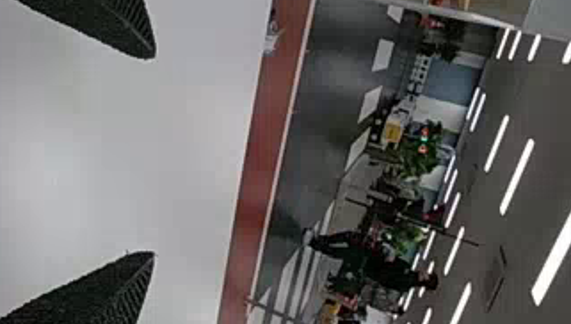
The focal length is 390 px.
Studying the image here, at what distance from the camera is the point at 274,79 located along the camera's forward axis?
2908mm

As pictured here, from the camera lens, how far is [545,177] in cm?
470.6

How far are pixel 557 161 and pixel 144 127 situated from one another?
5388 mm

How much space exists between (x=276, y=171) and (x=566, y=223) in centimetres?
294.9

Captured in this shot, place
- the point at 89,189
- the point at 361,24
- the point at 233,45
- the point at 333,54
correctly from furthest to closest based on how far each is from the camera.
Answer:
the point at 361,24, the point at 333,54, the point at 233,45, the point at 89,189

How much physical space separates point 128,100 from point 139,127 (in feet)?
0.095

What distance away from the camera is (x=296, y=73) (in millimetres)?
3278

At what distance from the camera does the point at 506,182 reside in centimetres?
637.2

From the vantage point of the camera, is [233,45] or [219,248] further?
[219,248]

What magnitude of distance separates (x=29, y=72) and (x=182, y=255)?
300 mm

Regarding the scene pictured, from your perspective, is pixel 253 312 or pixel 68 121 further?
pixel 253 312

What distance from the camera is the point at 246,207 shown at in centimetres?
322.3

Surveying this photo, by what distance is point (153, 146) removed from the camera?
36.1cm

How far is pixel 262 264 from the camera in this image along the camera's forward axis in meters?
4.039

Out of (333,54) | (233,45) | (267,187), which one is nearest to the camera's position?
(233,45)

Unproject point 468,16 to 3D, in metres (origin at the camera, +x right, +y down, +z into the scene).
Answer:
(0.578, -0.458, 1.169)

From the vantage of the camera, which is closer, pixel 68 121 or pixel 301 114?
pixel 68 121

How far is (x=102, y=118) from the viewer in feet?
0.961

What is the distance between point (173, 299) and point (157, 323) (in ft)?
0.104

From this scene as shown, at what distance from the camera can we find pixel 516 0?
1.695m

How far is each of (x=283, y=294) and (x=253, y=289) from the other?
55.58 inches

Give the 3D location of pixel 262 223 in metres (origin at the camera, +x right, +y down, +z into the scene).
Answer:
(-0.214, 0.582, 3.693)

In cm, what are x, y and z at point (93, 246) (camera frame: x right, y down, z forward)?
(-15.8, 7.0, 32.8)
